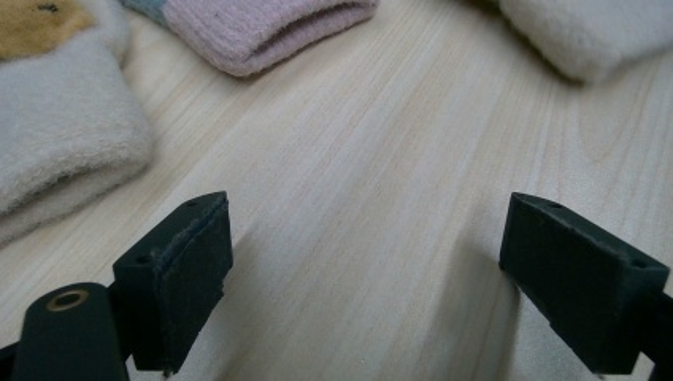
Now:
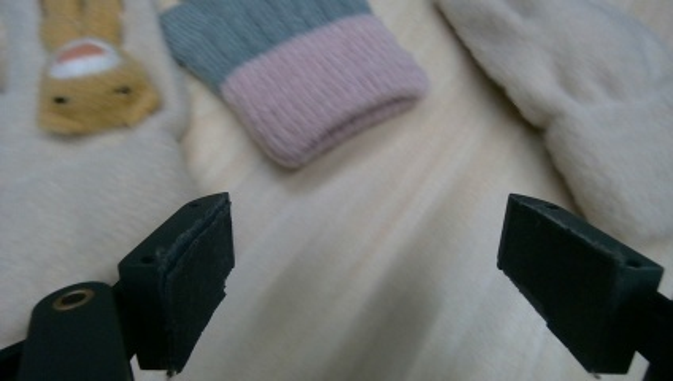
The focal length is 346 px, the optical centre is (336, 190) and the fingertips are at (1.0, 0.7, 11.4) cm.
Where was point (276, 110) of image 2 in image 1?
[220, 13]
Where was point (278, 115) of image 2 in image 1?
[222, 17]
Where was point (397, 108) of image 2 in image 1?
[351, 18]
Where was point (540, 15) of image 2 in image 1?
out of view
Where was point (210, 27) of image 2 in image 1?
out of view
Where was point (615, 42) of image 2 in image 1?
out of view
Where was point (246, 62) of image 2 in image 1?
out of view
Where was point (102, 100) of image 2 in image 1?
[23, 15]
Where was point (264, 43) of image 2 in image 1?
out of view
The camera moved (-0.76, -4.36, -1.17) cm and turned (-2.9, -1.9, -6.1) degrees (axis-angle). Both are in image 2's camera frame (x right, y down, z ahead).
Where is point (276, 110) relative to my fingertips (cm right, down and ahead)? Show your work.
In image 1: (220, 13)
Lens distortion: small
Without the rotation = (220, 13) rotated by (2.9, 1.9, 6.1) degrees = (250, -19)
Parallax in y = -19 - 110 = -129 px
Pixels from centre = -19 - 190 = -209 px
Depth = (focal length * move down - pixels from centre * move ahead) / parallax = (346 * (-4.36) - (-209) * (-1.17)) / (-129) = (-1508.56 - 244.53) / (-129) = -1753.09 / (-129) = 13.6 cm
Right of the camera = (x - centre x) * depth / focal length = (276 - 336) * 13.6 / 346 = -2.4 cm
Down from the camera = (y - centre y) * depth / focal length = (110 - 190) * 13.6 / 346 = -3.1 cm
From the fingertips = (right, down, depth) - fingertips = (-2.4, -3.1, 13.6) - (1.0, 0.7, 11.4) = (-3.4, -3.8, 2.2) cm
Between the fingers? no
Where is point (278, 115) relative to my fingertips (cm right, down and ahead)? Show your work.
In image 1: (222, 17)
Lens distortion: small
Without the rotation = (222, 17) rotated by (2.9, 1.9, 6.1) degrees = (252, -15)
Parallax in y = -15 - 115 = -130 px
Pixels from centre = -15 - 190 = -205 px
Depth = (focal length * move down - pixels from centre * move ahead) / parallax = (346 * (-4.36) - (-205) * (-1.17)) / (-130) = (-1508.56 - 239.85) / (-130) = -1748.41 / (-130) = 13.4 cm
Right of the camera = (x - centre x) * depth / focal length = (278 - 336) * 13.4 / 346 = -2.2 cm
Down from the camera = (y - centre y) * depth / focal length = (115 - 190) * 13.4 / 346 = -2.9 cm
From the fingertips = (right, down, depth) - fingertips = (-2.2, -2.9, 13.4) - (1.0, 0.7, 11.4) = (-3.2, -3.6, 2.0) cm
Between the fingers? no
